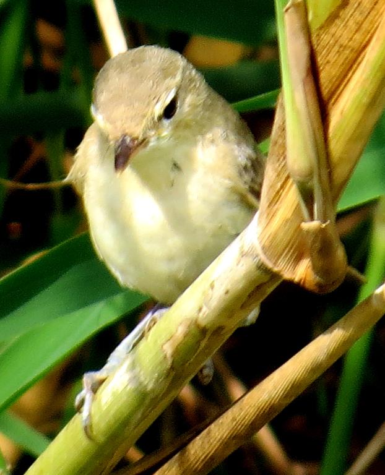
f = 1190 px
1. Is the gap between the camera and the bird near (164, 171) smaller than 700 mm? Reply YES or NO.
YES
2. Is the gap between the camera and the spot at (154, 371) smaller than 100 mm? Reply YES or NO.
NO
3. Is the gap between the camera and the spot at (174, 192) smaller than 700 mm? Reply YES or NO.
YES
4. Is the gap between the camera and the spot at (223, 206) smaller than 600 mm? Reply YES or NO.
YES
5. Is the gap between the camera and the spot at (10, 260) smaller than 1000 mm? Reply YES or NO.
YES
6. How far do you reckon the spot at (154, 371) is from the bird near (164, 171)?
2.7 in
